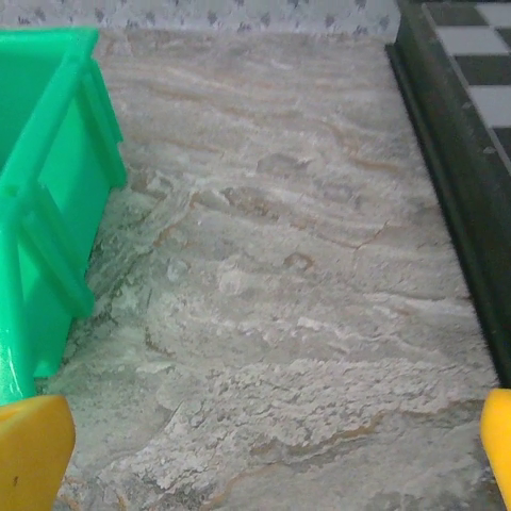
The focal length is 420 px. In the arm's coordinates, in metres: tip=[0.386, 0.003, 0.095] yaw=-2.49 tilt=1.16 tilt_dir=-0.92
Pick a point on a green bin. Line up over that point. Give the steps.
Green bin: pixel (28, 165)
Going straight down, the gripper lands at: (279, 490)
Gap right in the image ≈ -0.086 m
Gap up in the image ≈ 0.085 m
Image right, in the arm's axes = (cos(yaw), sin(yaw)) = (cos(-2.49), sin(-2.49)) = (-0.795, -0.606)
Image up, in the arm's axes = (-sin(yaw), cos(yaw)) = (0.606, -0.795)
Move = gap right · image right + gap up · image up = -0.086 · (-0.795, -0.606) + 0.085 · (0.606, -0.795) = (0.120, -0.015) m
Target = tip + move = (0.386, 0.003) + (0.120, -0.015) = (0.506, -0.012) m
Length of the move = √(0.120² + (-0.015)²) = 0.121 m
Already lined up (within 0.02 m)? 0.121 ≥ 0.02, so no
